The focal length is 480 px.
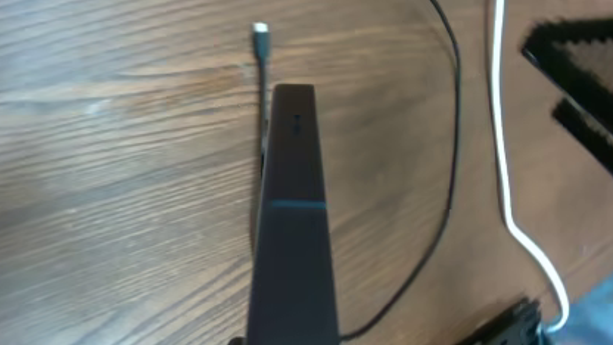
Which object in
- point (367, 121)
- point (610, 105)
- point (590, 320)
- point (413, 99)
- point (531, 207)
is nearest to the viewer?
point (610, 105)

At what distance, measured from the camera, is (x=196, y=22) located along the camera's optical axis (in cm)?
36.0

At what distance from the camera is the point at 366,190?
18.53 inches

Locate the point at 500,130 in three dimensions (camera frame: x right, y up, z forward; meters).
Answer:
(0.225, 0.048, 0.584)

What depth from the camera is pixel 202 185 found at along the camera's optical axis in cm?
37.0

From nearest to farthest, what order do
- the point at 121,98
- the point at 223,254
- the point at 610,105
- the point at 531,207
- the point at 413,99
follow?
the point at 610,105 → the point at 121,98 → the point at 223,254 → the point at 413,99 → the point at 531,207

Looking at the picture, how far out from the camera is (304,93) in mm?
122

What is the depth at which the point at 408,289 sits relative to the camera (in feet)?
1.689

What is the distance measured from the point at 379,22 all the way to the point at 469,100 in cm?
15.4

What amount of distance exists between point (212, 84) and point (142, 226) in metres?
0.121

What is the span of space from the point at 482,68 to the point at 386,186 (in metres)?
0.193

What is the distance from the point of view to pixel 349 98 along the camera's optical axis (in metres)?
0.453

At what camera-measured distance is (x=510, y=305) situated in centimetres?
63.1

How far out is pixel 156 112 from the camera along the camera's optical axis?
0.345 metres

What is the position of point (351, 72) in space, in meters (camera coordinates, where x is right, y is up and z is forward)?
(0.040, 0.091, 0.452)

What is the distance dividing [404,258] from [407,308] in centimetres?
5.6

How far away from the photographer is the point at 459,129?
1.788 ft

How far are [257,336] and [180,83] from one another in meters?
0.318

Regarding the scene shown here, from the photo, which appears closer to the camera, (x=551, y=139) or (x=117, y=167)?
(x=117, y=167)

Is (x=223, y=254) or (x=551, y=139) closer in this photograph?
(x=223, y=254)

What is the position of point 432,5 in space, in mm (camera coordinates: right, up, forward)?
(127, 171, 510)

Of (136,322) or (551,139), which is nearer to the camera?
(136,322)

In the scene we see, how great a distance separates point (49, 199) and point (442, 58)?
15.99 inches
